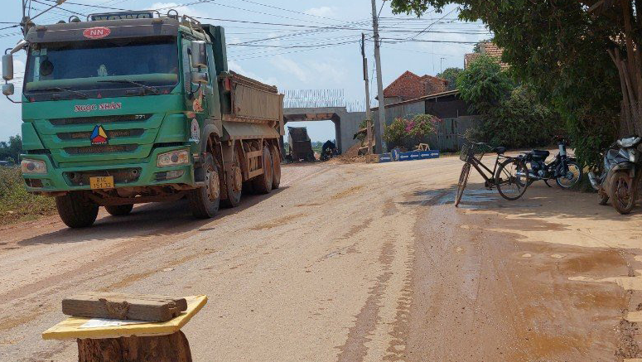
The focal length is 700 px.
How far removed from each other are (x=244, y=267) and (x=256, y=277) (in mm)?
602

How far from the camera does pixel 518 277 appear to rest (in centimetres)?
677

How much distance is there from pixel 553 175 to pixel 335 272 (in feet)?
29.9

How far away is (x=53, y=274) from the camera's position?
789 centimetres

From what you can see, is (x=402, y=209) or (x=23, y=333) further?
(x=402, y=209)

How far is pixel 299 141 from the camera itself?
3963 cm

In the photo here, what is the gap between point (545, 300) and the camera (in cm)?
593

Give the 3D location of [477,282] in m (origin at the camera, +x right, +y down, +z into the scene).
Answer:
(1.51, 0.98, 6.66)

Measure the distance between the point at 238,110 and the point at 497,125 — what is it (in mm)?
22081

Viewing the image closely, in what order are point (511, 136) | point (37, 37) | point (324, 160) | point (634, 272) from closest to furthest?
point (634, 272) → point (37, 37) → point (511, 136) → point (324, 160)

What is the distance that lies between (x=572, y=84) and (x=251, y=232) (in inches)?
287

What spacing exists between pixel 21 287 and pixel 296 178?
16.3 m

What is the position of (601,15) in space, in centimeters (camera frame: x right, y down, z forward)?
(538, -317, 1320)

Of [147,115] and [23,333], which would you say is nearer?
[23,333]

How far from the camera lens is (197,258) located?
843 centimetres

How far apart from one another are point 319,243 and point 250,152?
22.9ft

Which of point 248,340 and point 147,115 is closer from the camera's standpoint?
point 248,340

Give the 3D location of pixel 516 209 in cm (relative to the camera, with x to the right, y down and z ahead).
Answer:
(335, 50, 1179)

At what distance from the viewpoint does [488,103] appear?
35176mm

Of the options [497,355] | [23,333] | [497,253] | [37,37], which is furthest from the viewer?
[37,37]

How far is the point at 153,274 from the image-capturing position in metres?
7.54

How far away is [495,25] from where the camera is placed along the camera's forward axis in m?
14.4

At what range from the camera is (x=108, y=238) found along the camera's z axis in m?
10.6
